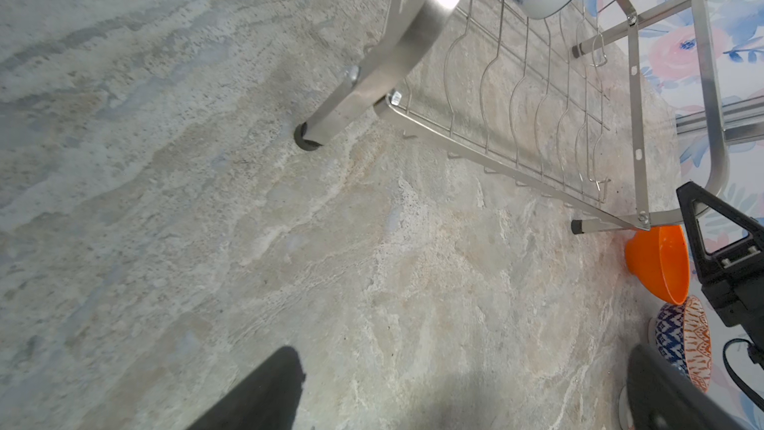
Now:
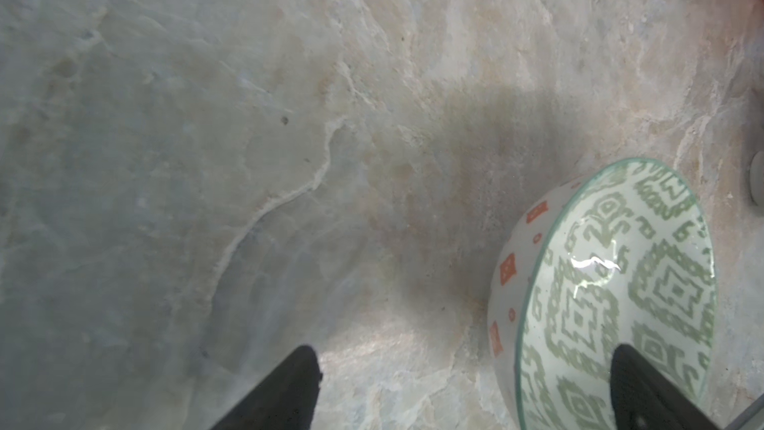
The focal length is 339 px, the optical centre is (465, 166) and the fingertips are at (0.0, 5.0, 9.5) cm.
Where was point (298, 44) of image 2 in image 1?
[331, 373]
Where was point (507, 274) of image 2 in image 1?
out of view
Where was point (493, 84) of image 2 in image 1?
[442, 374]
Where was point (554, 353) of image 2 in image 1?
out of view
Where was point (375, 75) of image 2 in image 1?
[372, 384]
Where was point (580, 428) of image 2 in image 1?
out of view
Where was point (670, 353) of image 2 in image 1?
out of view
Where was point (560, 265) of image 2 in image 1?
out of view
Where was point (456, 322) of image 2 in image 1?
out of view
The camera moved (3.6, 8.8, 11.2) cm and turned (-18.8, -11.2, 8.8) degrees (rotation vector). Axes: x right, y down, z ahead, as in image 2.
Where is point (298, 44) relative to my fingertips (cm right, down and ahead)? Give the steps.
In image 1: (331, 373)
Lens distortion: small, but non-square pixels can throw off triangulation
Depth by eye ≈ 11.9 cm
Right of the camera ≈ -5.9 cm
Down from the camera ≈ -4.0 cm
Offset = (right, down, depth) - fingertips = (-5.9, -4.0, 11.9) - (0.0, 5.0, 9.5) = (-5.9, -9.0, 2.4) cm
Between the fingers? no
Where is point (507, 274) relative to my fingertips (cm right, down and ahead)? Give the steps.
In image 1: out of view, so can't triangulate
Depth by eye ≈ 12.2 cm
Right of the camera ≈ 1.5 cm
Down from the camera ≈ 3.6 cm
Offset = (right, down, depth) - fingertips = (1.5, 3.6, 12.2) - (0.0, 5.0, 9.5) = (1.5, -1.4, 2.7) cm
Between the fingers? no
